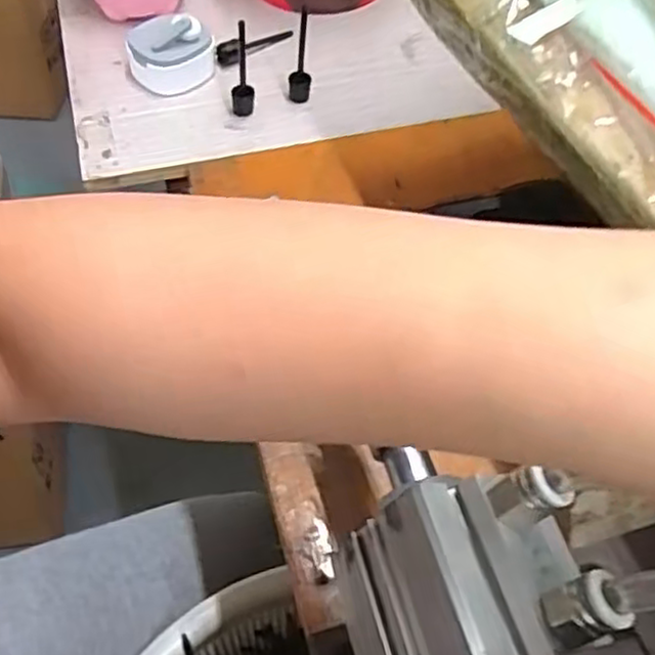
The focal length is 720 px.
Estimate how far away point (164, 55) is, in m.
0.457
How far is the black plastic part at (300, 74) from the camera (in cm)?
45.3
